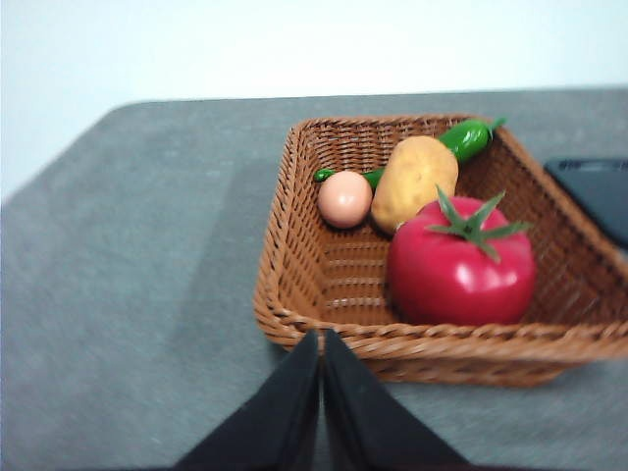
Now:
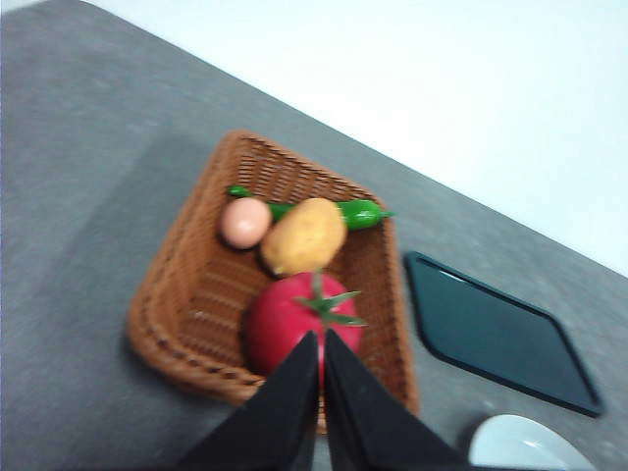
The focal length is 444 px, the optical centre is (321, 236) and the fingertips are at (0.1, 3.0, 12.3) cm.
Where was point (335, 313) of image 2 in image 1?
[485, 230]
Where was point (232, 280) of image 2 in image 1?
[357, 259]
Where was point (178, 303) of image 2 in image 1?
[309, 295]
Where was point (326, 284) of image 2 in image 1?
[458, 204]
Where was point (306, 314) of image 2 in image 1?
[450, 242]
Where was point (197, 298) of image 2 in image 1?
[329, 289]
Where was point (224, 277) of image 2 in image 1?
[348, 260]
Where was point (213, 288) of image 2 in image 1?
[341, 274]
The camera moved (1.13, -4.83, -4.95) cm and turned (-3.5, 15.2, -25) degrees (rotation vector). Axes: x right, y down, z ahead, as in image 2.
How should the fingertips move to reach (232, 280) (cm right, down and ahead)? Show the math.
Match in image 1: (357, 259)
Lens distortion: small
Without the rotation = (357, 259) rotated by (3.5, -15.2, 25) degrees = (234, 220)
Shift in y = 220 - 280 = -60 px
Pixels from centre = 220 - 236 = -16 px
Depth = (focal length · move down - pixels from centre · move ahead) / shift = (444 · (-4.83) - (-16) · (-4.95)) / (-60) = (-2144.52 - 79.2) / (-60) = -2223.72 / (-60) = 37.1 cm
Right of the camera = (x - centre x) · depth / focal length = (232 - 321) · 37.1 / 444 = -7.4 cm
Down from the camera = (y - centre y) · depth / focal length = (280 - 236) · 37.1 / 444 = 3.7 cm
From the fingertips = (right, down, depth) - fingertips = (-7.4, 3.7, 37.1) - (0.1, 3.0, 12.3) = (-7.5, 0.7, 24.8) cm
Is that point where the fingertips would close? no
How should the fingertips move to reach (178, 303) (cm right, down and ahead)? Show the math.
Match in image 1: (309, 295)
Lens distortion: small
Without the rotation = (309, 295) rotated by (3.5, -15.2, 25) degrees = (172, 233)
Shift in y = 233 - 303 = -70 px
Pixels from centre = 233 - 236 = -3 px
Depth = (focal length · move down - pixels from centre · move ahead) / shift = (444 · (-4.83) - (-3) · (-4.95)) / (-70) = (-2144.52 - 14.85) / (-70) = -2159.37 / (-70) = 30.8 cm
Right of the camera = (x - centre x) · depth / focal length = (178 - 321) · 30.8 / 444 = -9.9 cm
Down from the camera = (y - centre y) · depth / focal length = (303 - 236) · 30.8 / 444 = 4.6 cm
From the fingertips = (right, down, depth) - fingertips = (-9.9, 4.6, 30.8) - (0.1, 3.0, 12.3) = (-10.0, 1.6, 18.5) cm
Is that point where the fingertips would close? no
